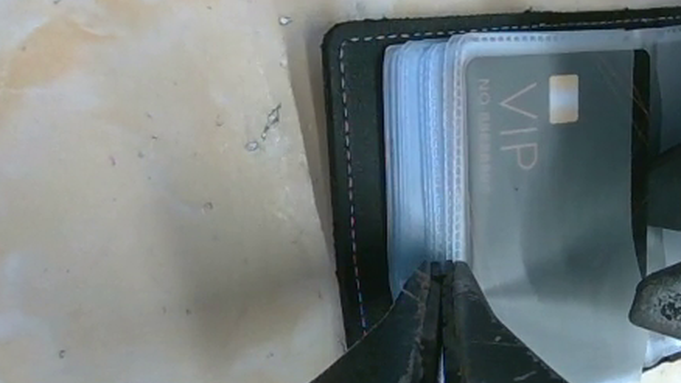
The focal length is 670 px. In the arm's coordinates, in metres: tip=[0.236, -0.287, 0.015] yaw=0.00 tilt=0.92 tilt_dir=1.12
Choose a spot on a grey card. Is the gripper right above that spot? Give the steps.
Grey card: pixel (552, 257)
Where the gripper would land: (419, 270)
Error right in the image ≈ 0.029 m
Error up in the image ≈ 0.003 m
Image right, in the arm's axes = (cos(yaw), sin(yaw)) = (cos(0.00), sin(0.00)) = (1.000, 0.000)
Image up, in the arm's axes = (-sin(yaw), cos(yaw)) = (0.000, 1.000)
Move = error right · image right + error up · image up = 0.029 · (1.000, 0.000) + 0.003 · (0.000, 1.000) = (0.029, 0.003) m
Target = tip + move = (0.236, -0.287) + (0.029, 0.003) = (0.265, -0.284) m
Length of the move = √(0.029² + 0.003²) = 0.029 m
Lined up (within 0.02 m)? 0.029 ≥ 0.02, so no
